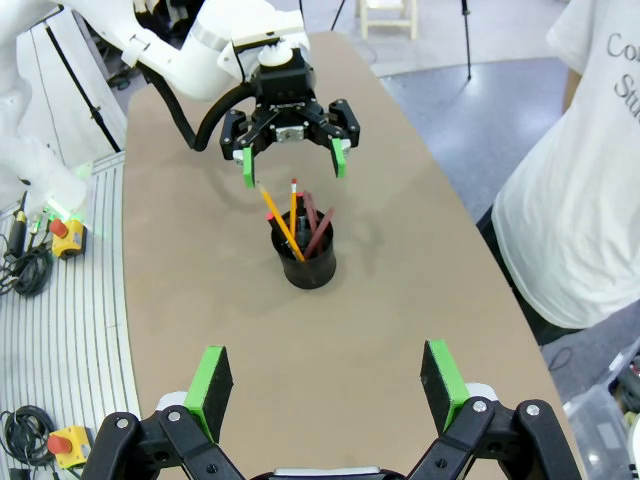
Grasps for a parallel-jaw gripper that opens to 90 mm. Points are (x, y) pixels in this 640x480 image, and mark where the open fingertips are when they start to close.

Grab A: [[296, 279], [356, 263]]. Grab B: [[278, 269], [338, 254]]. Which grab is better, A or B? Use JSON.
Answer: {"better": "B", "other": "slips"}

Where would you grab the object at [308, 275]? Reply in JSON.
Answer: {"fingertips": [[281, 273], [339, 258]]}

